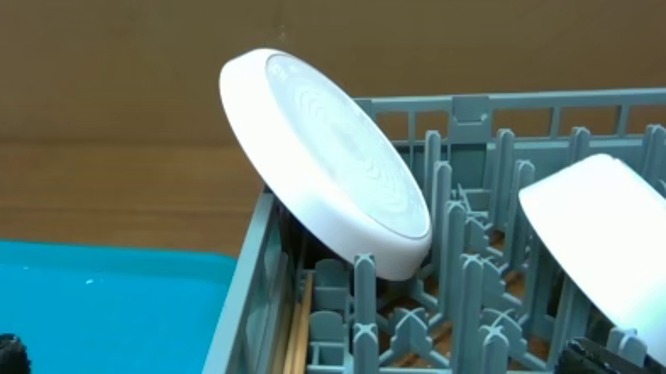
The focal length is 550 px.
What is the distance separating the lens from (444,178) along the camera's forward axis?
36.6 centimetres

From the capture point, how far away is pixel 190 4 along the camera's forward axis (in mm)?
581

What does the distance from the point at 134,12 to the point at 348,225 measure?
436 mm

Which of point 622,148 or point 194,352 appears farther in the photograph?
point 622,148

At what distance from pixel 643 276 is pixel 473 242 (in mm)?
170

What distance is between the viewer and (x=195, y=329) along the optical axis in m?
0.368

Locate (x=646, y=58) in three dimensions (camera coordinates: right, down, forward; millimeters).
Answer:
(305, -126, 555)

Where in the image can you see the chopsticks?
(295,361)

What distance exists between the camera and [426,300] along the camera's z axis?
0.369m

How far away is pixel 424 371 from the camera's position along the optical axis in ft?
1.026

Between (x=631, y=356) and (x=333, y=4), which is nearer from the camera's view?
(x=631, y=356)

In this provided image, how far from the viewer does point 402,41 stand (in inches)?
22.60

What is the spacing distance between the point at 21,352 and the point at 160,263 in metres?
0.343

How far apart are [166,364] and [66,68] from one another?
0.447 meters

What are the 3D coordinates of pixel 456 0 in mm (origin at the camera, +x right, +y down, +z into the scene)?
(122, -185, 549)

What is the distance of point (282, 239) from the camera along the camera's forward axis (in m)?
0.336

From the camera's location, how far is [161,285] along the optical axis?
1.357 ft

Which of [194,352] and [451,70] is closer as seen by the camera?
[194,352]
